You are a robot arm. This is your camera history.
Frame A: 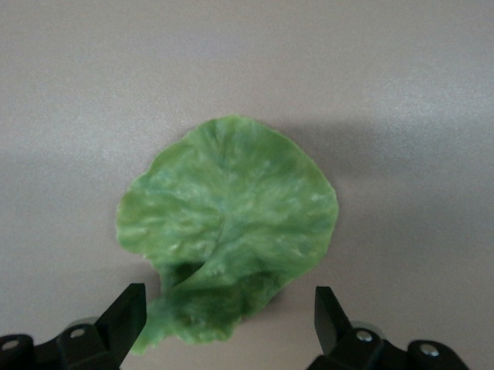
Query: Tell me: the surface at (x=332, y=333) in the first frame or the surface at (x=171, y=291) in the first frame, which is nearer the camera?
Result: surface at (x=332, y=333) in the first frame
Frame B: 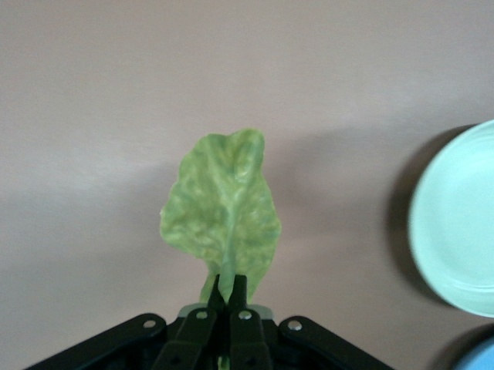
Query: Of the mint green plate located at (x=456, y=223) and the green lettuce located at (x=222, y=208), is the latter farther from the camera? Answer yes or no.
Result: no
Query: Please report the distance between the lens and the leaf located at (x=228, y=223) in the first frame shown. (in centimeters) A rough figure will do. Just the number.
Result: 17
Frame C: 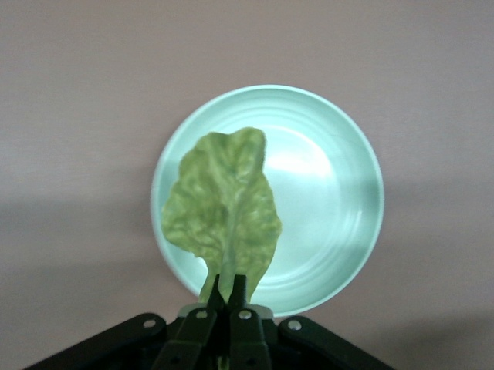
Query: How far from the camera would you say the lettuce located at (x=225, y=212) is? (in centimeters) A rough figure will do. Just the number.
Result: 16
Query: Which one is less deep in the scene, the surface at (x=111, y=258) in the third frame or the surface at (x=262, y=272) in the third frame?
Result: surface at (x=262, y=272) in the third frame
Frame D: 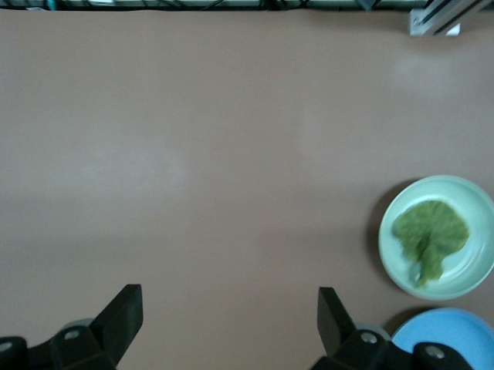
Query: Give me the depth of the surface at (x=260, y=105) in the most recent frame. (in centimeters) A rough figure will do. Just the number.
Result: 50
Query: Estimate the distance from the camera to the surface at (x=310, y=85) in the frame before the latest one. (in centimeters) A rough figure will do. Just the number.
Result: 28
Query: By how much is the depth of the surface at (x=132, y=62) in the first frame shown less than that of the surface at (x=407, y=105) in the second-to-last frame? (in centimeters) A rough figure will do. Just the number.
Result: 13
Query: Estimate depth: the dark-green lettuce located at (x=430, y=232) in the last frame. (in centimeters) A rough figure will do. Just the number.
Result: 48
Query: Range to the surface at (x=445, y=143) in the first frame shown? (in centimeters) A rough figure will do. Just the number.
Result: 17
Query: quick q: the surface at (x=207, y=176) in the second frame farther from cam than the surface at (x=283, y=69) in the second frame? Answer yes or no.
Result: no
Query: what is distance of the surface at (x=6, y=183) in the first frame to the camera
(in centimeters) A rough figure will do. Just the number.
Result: 17
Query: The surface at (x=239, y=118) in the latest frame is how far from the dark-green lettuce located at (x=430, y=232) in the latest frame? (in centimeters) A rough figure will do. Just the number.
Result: 37
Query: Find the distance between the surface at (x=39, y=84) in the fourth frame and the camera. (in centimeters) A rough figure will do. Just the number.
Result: 49
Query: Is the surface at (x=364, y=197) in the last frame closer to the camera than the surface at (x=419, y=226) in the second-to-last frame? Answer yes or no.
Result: no
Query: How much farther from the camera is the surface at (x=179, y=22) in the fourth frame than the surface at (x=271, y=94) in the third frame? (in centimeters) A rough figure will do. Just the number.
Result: 23
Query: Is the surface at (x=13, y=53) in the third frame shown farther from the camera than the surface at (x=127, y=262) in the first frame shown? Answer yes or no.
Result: yes
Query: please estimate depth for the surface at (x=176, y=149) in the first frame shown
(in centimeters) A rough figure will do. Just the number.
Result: 17
